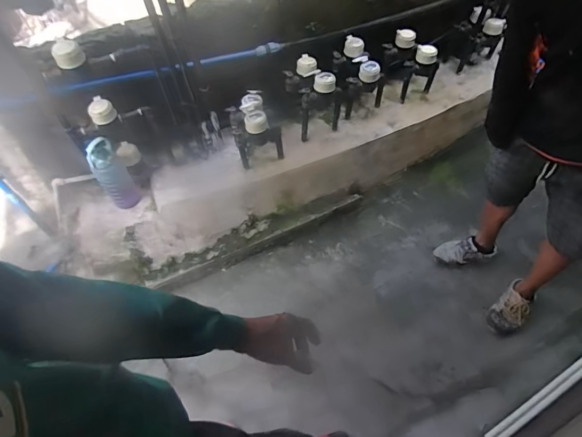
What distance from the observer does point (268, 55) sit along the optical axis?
5.394 ft

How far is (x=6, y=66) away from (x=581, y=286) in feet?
7.496

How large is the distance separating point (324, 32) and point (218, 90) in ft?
1.776

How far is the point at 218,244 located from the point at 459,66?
60.10 inches

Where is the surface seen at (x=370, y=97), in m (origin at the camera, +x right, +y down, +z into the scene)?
(0.391, -0.599, 1.883)

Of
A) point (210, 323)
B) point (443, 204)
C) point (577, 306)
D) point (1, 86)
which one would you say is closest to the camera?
point (210, 323)

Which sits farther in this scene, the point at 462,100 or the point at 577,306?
the point at 462,100

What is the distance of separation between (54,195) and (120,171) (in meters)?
0.393

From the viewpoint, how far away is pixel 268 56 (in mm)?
1645

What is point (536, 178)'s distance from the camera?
1.144 m

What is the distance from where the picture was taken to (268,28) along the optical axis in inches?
62.52

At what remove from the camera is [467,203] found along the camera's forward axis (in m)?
1.783

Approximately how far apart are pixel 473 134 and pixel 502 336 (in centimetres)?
150.7

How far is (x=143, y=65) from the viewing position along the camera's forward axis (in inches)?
59.23

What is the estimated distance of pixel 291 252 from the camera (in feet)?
5.829

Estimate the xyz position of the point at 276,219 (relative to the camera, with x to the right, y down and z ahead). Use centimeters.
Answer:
(-6.7, 0.6, 173.5)

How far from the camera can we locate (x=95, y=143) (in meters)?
1.445

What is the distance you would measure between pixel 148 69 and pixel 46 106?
386 millimetres

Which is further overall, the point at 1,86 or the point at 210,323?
the point at 1,86

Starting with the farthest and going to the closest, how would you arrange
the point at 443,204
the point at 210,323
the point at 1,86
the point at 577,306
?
the point at 443,204, the point at 577,306, the point at 1,86, the point at 210,323

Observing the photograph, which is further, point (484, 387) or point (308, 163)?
point (308, 163)

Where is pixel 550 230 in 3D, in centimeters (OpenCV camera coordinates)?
(83.4, 3.8, 122.3)

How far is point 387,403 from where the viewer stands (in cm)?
135.6
